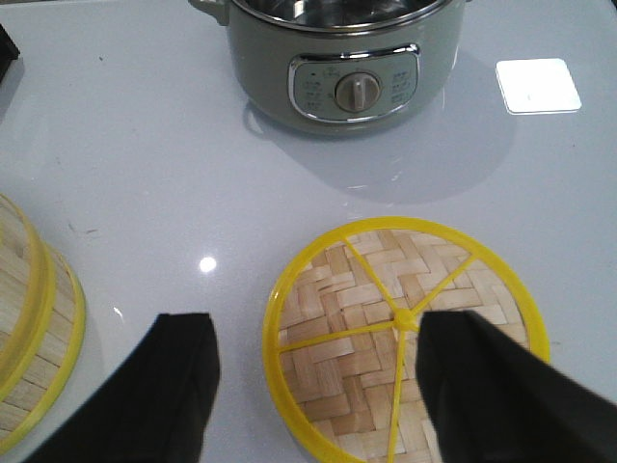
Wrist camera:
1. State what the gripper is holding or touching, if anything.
Nothing that can be seen
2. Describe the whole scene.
A grey-green electric pot with a dial on its front stands at the top of a pale, shiny tabletop. A round woven piece with a yellow rim and yellow spokes lies in front of it, with more round woven items at the left edge and a small white square at the upper right. Two dark, blurry gripper fingers show at the bottom.
3. Give the depth of point (391, 76) relative to the camera.
I'd estimate 42.7 cm.
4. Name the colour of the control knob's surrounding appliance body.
Grey-green
5. Please report the distance between the lens and the lid near (405, 338).
35.4 cm or so.
6. Checking: how far is the lid near (405, 338) from point (103, 258)?
I'd say 28.8 cm.
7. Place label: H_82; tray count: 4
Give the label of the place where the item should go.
The item should go to H_82.
